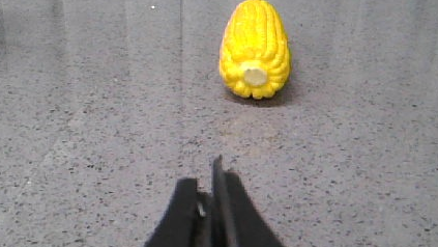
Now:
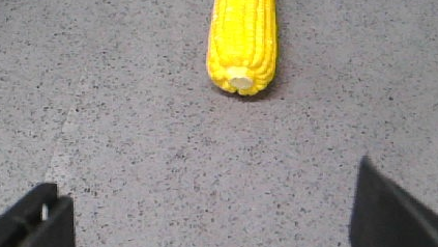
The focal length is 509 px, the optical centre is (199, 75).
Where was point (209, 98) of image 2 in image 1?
[223, 104]
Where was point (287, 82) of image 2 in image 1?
[303, 95]
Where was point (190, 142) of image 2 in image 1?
[203, 133]
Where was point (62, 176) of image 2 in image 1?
[64, 156]
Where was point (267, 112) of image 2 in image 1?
[285, 114]
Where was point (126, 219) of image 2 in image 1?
[133, 187]
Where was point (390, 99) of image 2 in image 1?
[414, 105]
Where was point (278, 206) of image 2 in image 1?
[304, 178]
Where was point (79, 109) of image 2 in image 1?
[86, 111]
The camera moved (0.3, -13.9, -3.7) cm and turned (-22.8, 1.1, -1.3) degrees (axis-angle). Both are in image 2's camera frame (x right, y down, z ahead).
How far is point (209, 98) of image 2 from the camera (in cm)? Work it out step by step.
Match in image 1: (223, 104)
Lens distortion: small
Corrected for the turn = (223, 104) rotated by (22.8, -1.1, 1.3) degrees = (216, -105)
Parallax in y = -105 - 98 = -203 px
Pixels from centre = -105 - 75 = -180 px
Depth = (focal length * move down - pixels from centre * move ahead) / parallax = (509 * (-13.9) - (-180) * (-3.7)) / (-203) = (-7075.1 - 666) / (-203) = -7741.1 / (-203) = 38.1 cm
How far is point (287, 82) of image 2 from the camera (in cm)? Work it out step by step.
Match in image 1: (303, 95)
Lens distortion: small
Corrected for the turn = (303, 95) rotated by (22.8, -1.1, 1.3) degrees = (301, -113)
Parallax in y = -113 - 82 = -195 px
Pixels from centre = -113 - 75 = -188 px
Depth = (focal length * move down - pixels from centre * move ahead) / parallax = (509 * (-13.9) - (-188) * (-3.7)) / (-195) = (-7075.1 - 695.6) / (-195) = -7770.7 / (-195) = 39.8 cm
